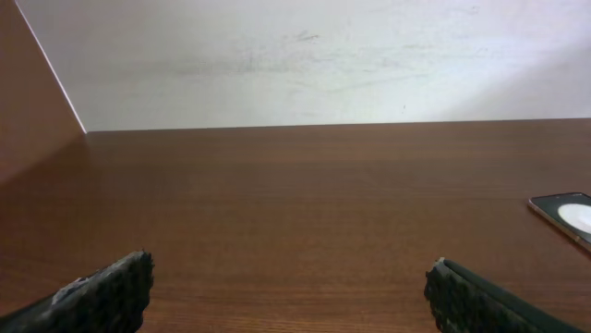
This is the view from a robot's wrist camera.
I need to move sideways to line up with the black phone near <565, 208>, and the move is 31 cm to the right.
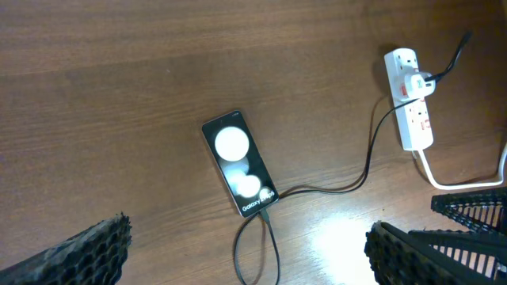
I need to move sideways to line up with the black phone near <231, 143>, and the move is 4 cm to the left.
